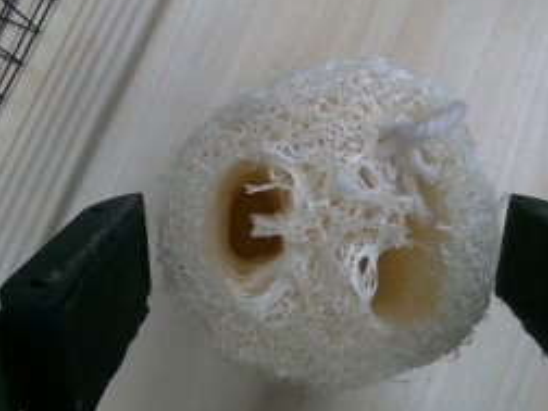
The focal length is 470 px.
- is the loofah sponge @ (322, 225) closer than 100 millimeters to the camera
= Yes
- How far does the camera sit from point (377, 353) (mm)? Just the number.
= 85
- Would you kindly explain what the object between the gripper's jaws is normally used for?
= It is normally used for scrubbing and exfoliating the skin while bathing.
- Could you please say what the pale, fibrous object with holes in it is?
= A loofah sponge
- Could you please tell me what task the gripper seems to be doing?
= Grasping or releasing an object
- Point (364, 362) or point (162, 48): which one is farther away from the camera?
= point (162, 48)
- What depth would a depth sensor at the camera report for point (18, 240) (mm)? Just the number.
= 162
